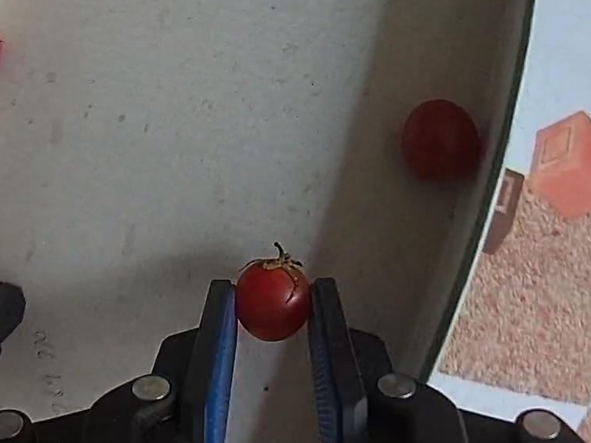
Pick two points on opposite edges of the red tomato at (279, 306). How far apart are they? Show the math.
True size ≈ 2.0 cm
Edge pixels: (250, 264), (296, 330)
Size in the image = √((296 - 250)² + (330 - 264)²) = 80 px
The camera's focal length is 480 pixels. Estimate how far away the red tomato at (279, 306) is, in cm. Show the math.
Depth = focal length × true size / size in the image = 480 × 2.0 / 80 = 12.0 cm
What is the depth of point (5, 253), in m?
0.169
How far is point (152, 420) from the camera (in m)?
0.069
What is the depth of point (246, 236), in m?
0.144
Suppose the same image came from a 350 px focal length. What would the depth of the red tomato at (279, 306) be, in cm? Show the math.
Depth = focal length × true size / size in the image = 350 × 2.0 / 80 = 8.8 cm
